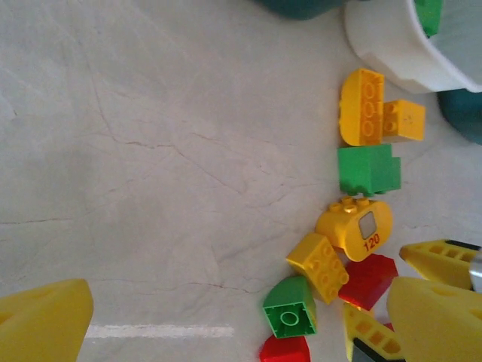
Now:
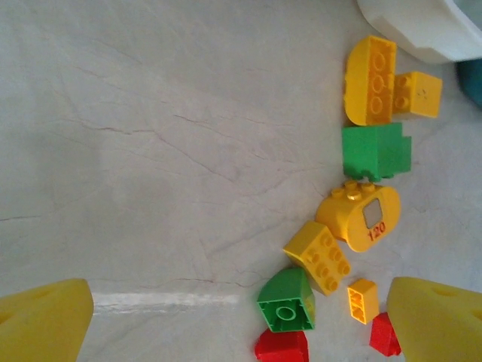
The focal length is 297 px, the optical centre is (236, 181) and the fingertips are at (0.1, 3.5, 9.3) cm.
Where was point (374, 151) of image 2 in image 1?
[367, 169]
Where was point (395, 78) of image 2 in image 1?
[384, 105]
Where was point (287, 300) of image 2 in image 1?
[291, 305]
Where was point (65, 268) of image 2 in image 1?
[91, 268]
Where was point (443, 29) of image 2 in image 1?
[422, 65]
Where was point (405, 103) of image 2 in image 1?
[393, 127]
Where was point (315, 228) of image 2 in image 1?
[316, 238]
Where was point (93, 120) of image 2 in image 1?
[122, 135]
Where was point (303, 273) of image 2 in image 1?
[304, 281]
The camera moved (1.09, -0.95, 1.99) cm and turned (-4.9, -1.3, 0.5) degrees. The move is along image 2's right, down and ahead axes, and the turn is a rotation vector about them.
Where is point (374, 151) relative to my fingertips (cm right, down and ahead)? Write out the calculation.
Match in image 1: (367, 169)
Lens distortion: small
Corrected for the turn = (367, 169) rotated by (4.9, 1.3, -0.5) degrees = (376, 142)
Parallax in y = 142 − 151 = -9 px, too small to triangulate
Depth ≈ 21.4 cm
Right of the camera = (x − centre x) × depth / focal length = (374 − 236) × 21.4 / 297 = 9.9 cm
Down from the camera = (y − centre y) × depth / focal length = (151 − 181) × 21.4 / 297 = -2.2 cm
From the fingertips = (right, down, depth) − fingertips = (9.9, -2.2, 21.4) − (0.1, 3.5, 9.3) = (9.8, -5.7, 12.1) cm
Between the fingers? no
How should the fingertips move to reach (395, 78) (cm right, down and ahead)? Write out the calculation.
Match in image 1: (384, 105)
Lens distortion: small
Corrected for the turn = (384, 105) rotated by (4.9, 1.3, -0.5) degrees = (396, 75)
Parallax in y = 75 − 78 = -3 px, too small to triangulate
Depth ≈ 23.7 cm
Right of the camera ≈ 12.9 cm
Down from the camera ≈ -8.4 cm
From the fingertips = (right, down, depth) − fingertips = (12.9, -8.4, 23.7) − (0.1, 3.5, 9.3) = (12.8, -11.9, 14.4) cm
Between the fingers? no
